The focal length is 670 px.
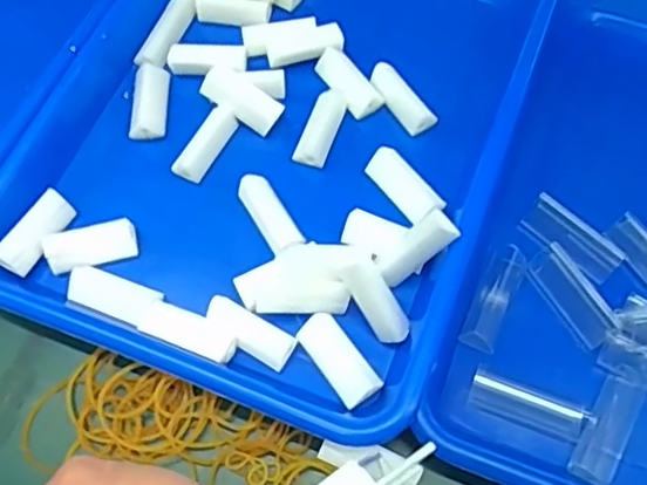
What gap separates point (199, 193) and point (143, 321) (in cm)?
8.4

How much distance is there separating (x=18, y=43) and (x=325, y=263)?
0.374m

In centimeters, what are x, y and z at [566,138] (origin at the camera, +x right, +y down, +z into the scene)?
(14.3, -6.1, 39.3)

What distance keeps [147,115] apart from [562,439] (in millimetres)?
282

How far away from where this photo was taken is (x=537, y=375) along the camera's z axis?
331 millimetres

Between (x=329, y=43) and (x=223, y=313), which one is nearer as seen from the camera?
(x=223, y=313)

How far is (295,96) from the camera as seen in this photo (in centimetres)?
40.2

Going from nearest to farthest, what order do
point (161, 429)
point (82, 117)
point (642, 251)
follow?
point (161, 429) < point (642, 251) < point (82, 117)

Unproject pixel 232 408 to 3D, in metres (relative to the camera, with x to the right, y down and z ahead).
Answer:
(-0.044, 0.080, 0.325)

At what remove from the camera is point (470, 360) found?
0.333m

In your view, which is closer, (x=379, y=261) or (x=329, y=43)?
(x=379, y=261)

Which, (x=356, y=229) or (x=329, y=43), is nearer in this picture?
(x=356, y=229)

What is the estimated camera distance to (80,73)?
391 mm

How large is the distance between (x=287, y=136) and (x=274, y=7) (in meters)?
0.099

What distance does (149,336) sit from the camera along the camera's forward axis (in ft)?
1.070

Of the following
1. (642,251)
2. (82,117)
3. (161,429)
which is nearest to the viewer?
(161,429)

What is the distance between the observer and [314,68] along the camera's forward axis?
0.406m

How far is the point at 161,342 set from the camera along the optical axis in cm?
32.6

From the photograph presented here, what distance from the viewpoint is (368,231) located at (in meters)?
0.345

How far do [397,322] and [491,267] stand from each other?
0.063 m

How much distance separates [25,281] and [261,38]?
196 mm

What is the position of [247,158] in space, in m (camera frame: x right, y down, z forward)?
(-0.043, -0.048, 0.385)

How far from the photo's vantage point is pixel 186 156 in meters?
0.374
